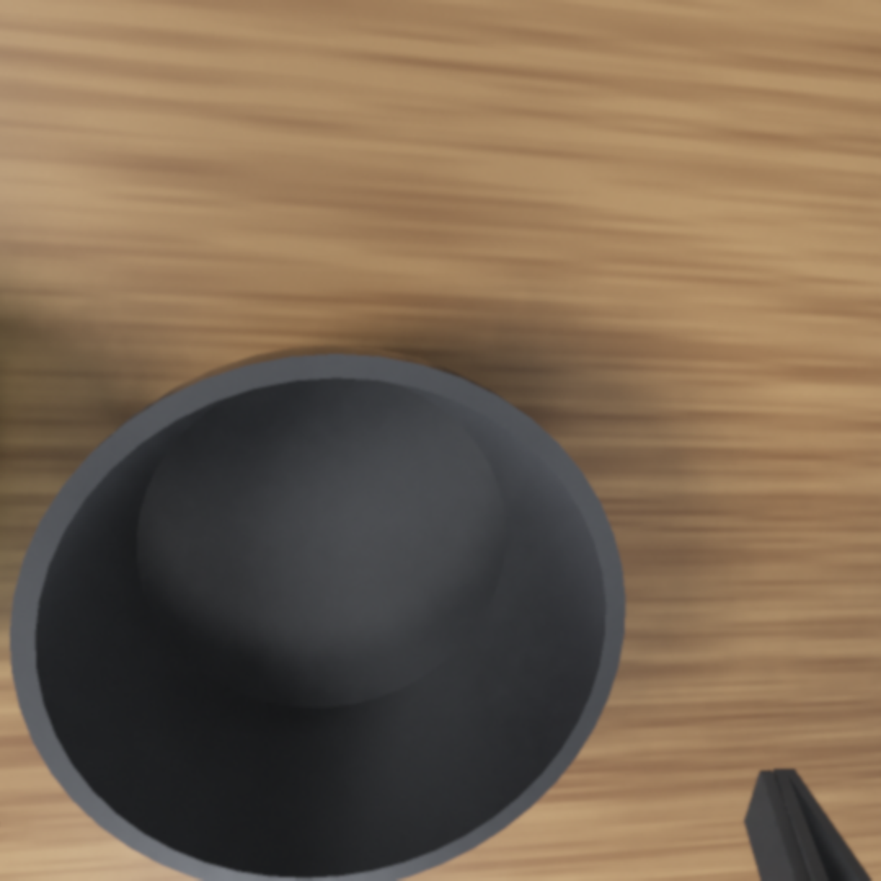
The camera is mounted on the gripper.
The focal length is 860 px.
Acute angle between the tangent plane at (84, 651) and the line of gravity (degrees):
11
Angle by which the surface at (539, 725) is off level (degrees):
82
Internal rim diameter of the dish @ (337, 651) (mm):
113
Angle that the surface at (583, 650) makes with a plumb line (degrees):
6
